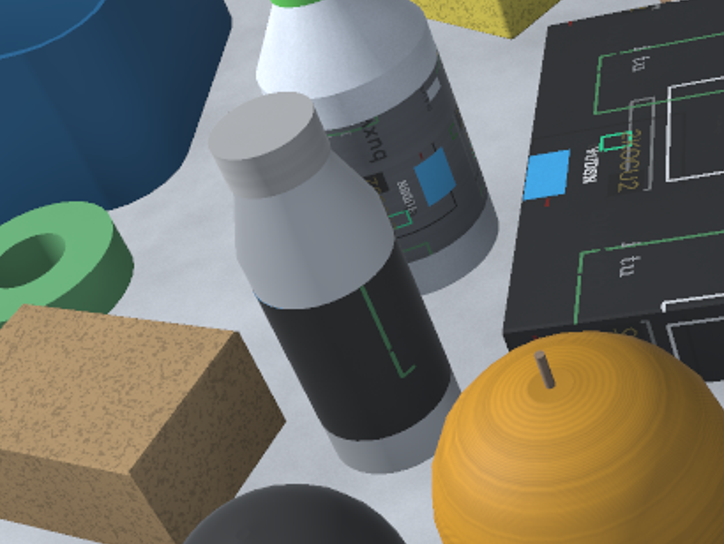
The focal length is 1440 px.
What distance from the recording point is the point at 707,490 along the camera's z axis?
32.5 centimetres

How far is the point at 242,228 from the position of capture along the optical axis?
39.3 centimetres

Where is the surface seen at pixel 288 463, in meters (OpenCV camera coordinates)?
(-0.023, 0.060, 0.454)

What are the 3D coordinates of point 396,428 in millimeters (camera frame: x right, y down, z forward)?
(10, 46, 424)

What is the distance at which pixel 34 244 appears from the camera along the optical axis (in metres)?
0.58

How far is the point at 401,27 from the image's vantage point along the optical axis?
0.45 meters

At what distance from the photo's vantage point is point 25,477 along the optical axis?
1.465 feet

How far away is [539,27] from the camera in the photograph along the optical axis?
0.61 m

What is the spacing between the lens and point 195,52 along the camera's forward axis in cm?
65.3

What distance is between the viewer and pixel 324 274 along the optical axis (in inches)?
15.28
